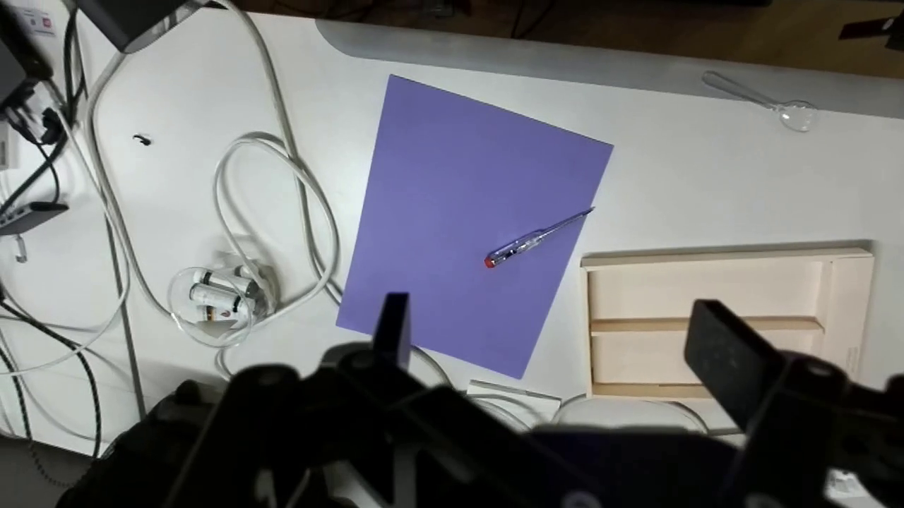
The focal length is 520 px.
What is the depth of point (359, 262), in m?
0.68
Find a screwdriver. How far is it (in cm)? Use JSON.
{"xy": [524, 244], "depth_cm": 61.6}
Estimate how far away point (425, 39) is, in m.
0.56
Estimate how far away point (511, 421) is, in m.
0.72
